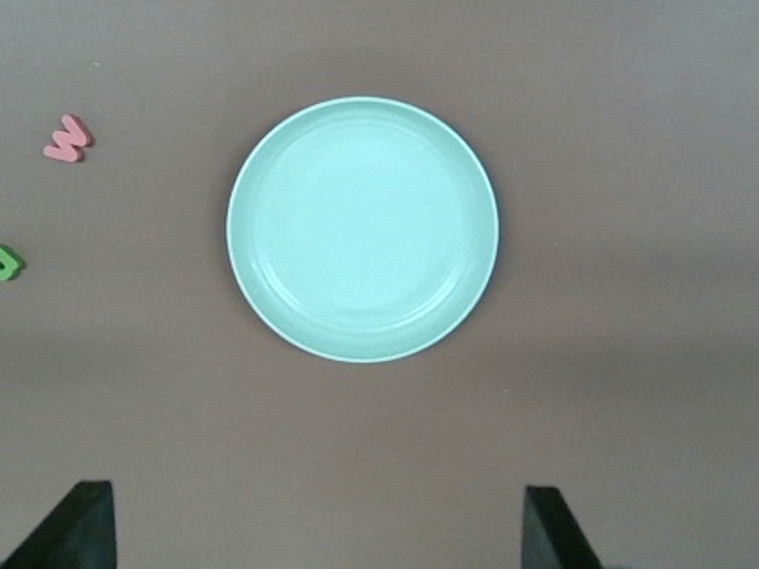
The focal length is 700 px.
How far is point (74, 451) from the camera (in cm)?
57.4
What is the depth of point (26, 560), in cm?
11.7
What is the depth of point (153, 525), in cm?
58.8
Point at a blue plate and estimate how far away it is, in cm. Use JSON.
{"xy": [363, 209], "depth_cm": 52.3}
